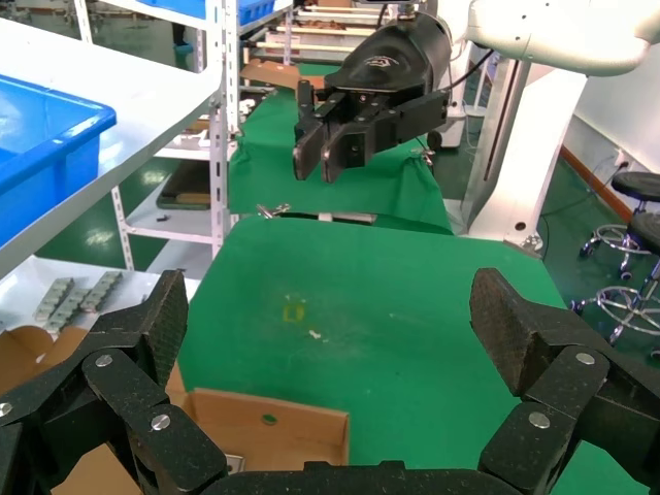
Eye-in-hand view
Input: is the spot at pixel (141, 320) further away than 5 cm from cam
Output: yep
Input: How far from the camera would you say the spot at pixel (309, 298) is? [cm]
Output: 71.5 cm
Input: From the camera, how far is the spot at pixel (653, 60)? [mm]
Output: 2808 mm
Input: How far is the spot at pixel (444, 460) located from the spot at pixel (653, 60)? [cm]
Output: 321.3 cm
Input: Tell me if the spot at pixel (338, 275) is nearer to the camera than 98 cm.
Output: yep
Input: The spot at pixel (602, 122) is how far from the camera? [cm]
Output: 323.9 cm
